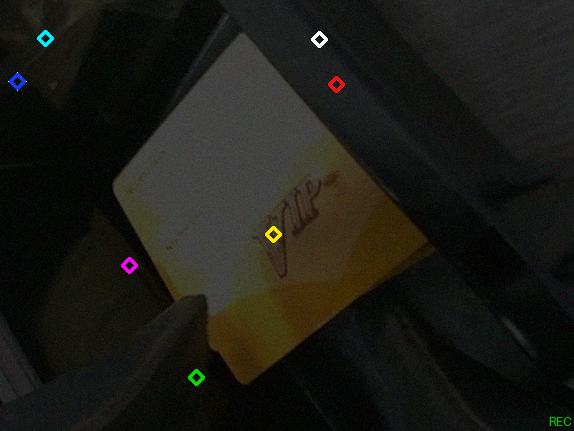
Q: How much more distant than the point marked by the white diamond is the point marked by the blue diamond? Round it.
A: That's about 7cm.
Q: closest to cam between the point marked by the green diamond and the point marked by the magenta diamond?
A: The point marked by the green diamond, by the look of it.
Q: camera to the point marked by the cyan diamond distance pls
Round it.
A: That's 16cm.
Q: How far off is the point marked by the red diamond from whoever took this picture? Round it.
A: The camera is 9cm from the point marked by the red diamond.
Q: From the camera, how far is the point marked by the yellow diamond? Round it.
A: Roughly 17cm from the viewpoint.
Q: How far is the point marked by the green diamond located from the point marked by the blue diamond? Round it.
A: They're about 10cm apart.
